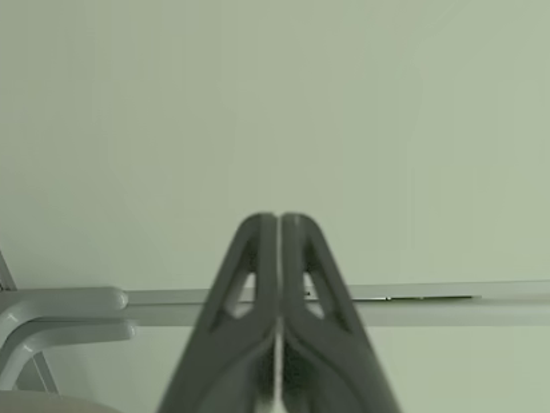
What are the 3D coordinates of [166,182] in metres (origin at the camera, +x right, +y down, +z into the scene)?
(-0.135, -0.030, 0.806)

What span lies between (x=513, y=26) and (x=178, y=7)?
34.1cm

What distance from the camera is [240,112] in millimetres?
742

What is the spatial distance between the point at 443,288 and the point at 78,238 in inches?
19.68

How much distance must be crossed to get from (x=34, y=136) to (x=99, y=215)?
0.13 metres

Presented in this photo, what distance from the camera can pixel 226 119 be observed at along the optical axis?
29.41 inches

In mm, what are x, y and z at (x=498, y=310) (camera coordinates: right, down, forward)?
(306, 142, 903)

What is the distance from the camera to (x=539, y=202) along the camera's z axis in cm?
80.1

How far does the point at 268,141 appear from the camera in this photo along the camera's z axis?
764mm

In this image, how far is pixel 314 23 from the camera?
26.46 inches

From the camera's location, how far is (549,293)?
88.9 cm

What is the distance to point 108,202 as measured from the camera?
0.83m

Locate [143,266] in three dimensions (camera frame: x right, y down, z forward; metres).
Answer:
(-0.181, 0.082, 0.896)

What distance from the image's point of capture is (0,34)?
0.69m

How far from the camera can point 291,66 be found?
0.70 metres

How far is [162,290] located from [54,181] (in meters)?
0.23
